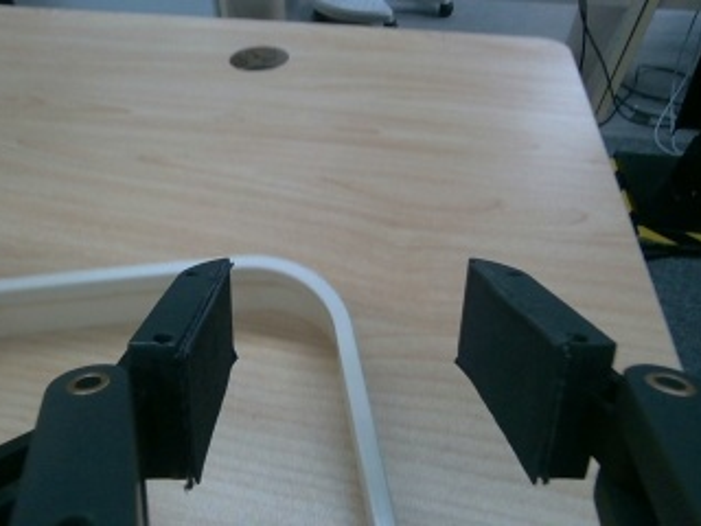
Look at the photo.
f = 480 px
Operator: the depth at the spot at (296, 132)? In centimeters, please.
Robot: 30.6 cm
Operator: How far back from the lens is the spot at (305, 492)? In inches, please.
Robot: 6.2 in
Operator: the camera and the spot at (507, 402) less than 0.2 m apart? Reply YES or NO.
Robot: YES
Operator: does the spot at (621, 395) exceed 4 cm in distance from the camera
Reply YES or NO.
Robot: YES
